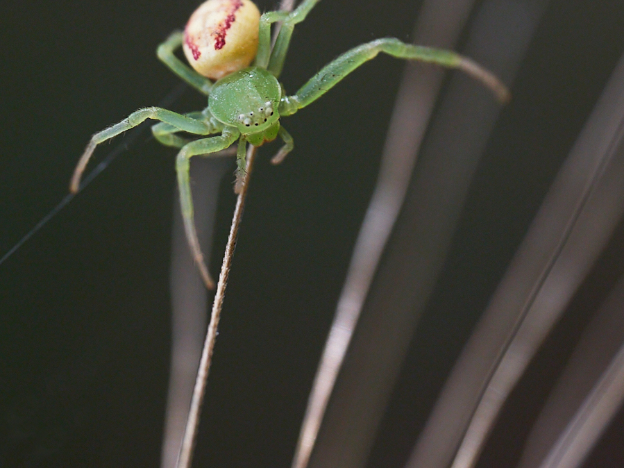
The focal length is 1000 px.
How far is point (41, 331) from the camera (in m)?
0.047
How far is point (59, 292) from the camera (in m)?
0.050
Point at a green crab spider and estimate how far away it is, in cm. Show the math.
Location: (251, 86)
Endpoints: (73, 171), (450, 51)
Span in pixels = sqrt((450 - 73)^2 + (171 - 51)^2) = 396 px
True span ≈ 1.5 cm
Depth = focal length * true span / span in pixels = 1000 * 1.5 / 396 = 3.8 cm
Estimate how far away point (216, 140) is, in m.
0.038
